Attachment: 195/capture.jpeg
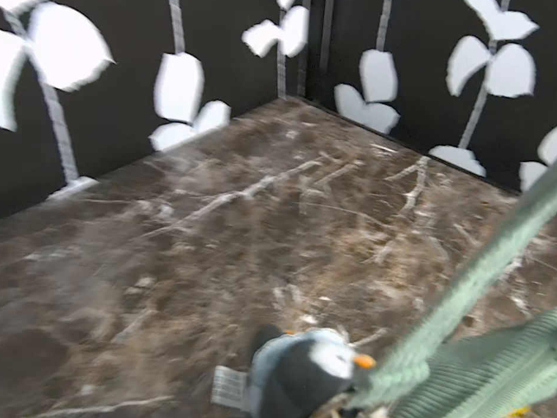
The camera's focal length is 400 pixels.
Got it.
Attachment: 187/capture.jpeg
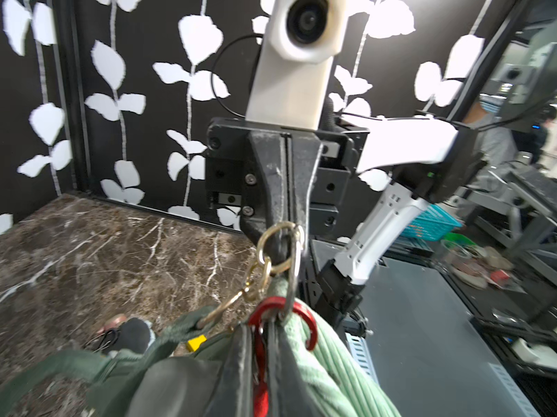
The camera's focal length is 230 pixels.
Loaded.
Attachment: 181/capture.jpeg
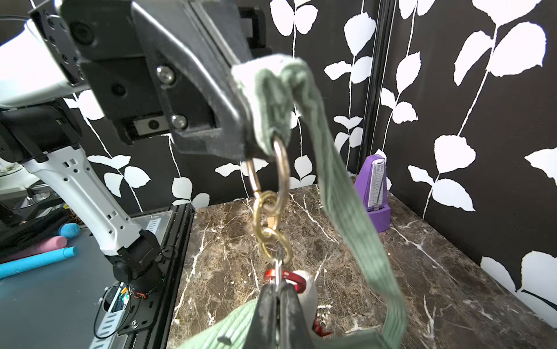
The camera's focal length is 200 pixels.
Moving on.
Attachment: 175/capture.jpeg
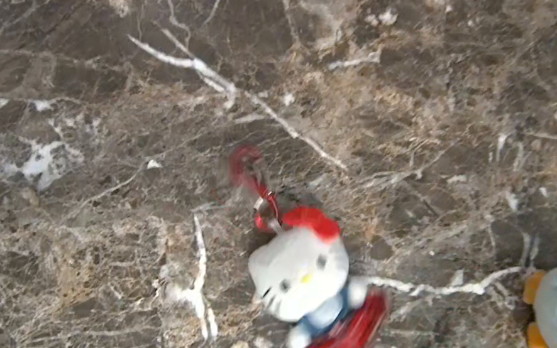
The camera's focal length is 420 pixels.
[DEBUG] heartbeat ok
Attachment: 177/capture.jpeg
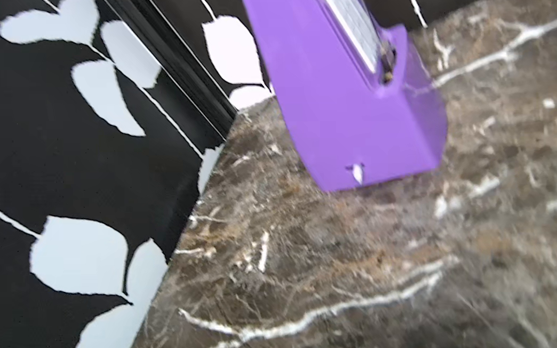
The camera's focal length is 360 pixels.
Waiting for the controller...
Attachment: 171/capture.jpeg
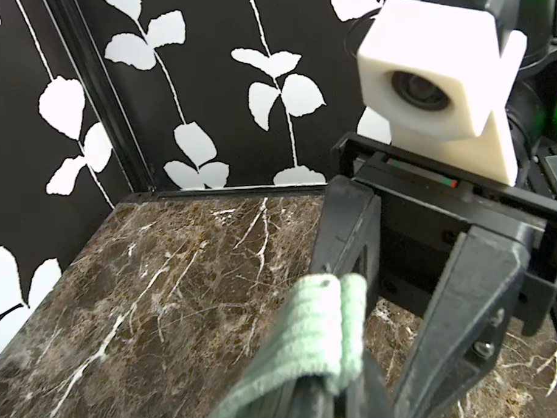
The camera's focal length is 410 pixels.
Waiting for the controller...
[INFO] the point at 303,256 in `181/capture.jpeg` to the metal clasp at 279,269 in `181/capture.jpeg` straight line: 44.2 centimetres
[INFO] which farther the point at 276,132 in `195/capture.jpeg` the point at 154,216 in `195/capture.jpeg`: The point at 276,132 in `195/capture.jpeg`
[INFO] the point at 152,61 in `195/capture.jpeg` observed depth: 57.8 centimetres
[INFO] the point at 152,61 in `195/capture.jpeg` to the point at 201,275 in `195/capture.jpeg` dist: 28.7 centimetres
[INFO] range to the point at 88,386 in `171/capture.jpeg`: 57.0 centimetres
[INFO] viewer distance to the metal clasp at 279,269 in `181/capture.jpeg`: 10.1 centimetres
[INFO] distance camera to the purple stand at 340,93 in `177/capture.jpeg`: 25.2 centimetres
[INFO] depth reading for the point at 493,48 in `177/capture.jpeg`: 30.2 centimetres
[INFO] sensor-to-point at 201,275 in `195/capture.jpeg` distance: 44.0 centimetres
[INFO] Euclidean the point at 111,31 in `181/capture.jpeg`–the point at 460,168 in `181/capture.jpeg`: 63.4 centimetres
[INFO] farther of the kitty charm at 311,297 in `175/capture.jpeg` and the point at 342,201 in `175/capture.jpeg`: The point at 342,201 in `175/capture.jpeg`
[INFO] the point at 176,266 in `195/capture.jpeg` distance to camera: 44.9 centimetres
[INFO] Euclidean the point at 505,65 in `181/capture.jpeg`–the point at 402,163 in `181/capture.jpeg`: 31.2 centimetres
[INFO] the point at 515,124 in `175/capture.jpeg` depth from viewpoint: 32.9 centimetres
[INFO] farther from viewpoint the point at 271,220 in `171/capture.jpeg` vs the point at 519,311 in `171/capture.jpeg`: The point at 271,220 in `171/capture.jpeg`
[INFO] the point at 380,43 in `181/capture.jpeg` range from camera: 60.1 centimetres
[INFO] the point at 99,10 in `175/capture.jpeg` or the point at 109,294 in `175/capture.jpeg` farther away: The point at 99,10 in `175/capture.jpeg`
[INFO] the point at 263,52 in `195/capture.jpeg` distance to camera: 72.8 centimetres
